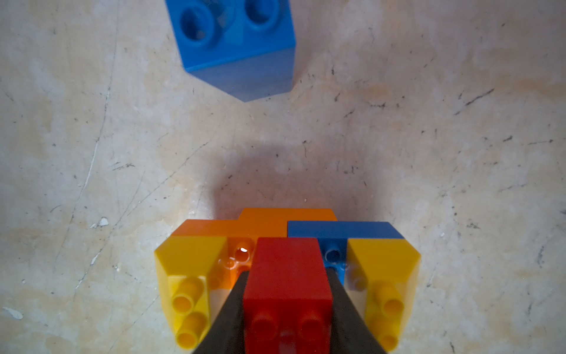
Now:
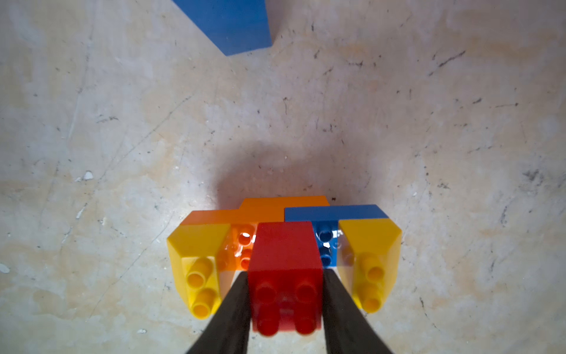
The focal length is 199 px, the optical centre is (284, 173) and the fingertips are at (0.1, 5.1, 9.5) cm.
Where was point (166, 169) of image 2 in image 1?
[182, 214]
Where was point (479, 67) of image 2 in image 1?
[509, 105]
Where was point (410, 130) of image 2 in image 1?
[436, 170]
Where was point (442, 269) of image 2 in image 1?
[474, 312]
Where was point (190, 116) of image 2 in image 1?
[207, 161]
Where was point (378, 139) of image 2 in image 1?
[402, 179]
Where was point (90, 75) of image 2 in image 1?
[108, 124]
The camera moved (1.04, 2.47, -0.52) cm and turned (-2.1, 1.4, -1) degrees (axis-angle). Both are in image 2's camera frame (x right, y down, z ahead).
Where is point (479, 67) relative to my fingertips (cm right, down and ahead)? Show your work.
Same point in image 1: (509, 105)
Lens distortion: small, but non-square pixels can throw off triangulation
Estimated depth: about 14.0 cm
Right of the camera: about 13.8 cm
Down from the camera: about -7.0 cm
From the fingertips = (right, down, depth) - fingertips = (13.8, -7.0, 14.0) - (0.1, 5.1, 9.5) = (13.7, -12.1, 4.5) cm
Is that point where the fingertips would close? no
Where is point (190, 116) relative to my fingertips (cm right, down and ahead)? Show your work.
Same point in image 1: (207, 161)
Lens distortion: small
Corrected for the turn = (207, 161) rotated by (2.1, -1.4, 1) degrees = (201, 152)
Disparity in y = 152 - 116 = 36 px
Pixels from centre = 152 - 173 = -21 px
Depth = (focal length * move down - pixels from centre * move ahead) / disparity = (199 * 2.47 - (-21) * (-0.52)) / 36 = (491.53 - 10.92) / 36 = 480.61 / 36 = 13.4 cm
Right of the camera: about -6.4 cm
Down from the camera: about -3.6 cm
From the fingertips = (right, down, depth) - fingertips = (-6.4, -3.6, 13.4) - (0.1, 5.1, 9.5) = (-6.5, -8.7, 3.9) cm
Is that point where the fingertips would close? no
